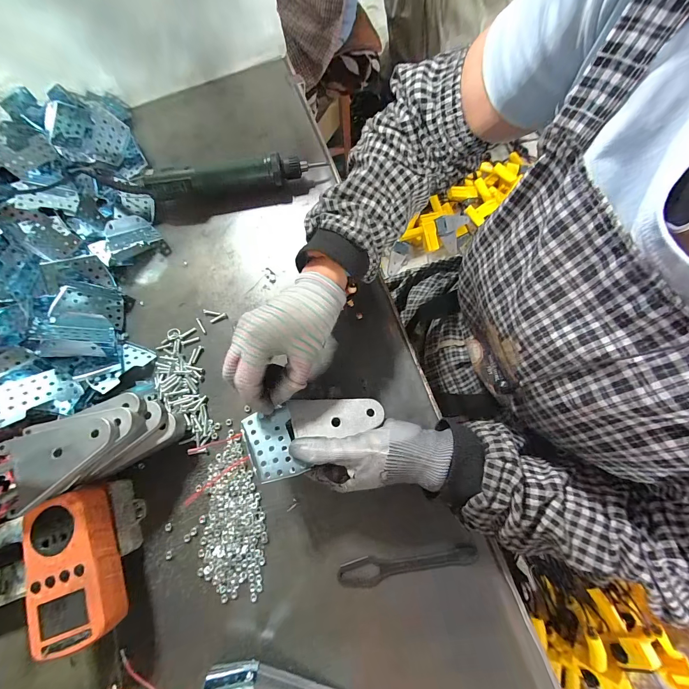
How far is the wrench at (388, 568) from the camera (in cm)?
31.8
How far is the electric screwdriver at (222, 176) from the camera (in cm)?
42.9
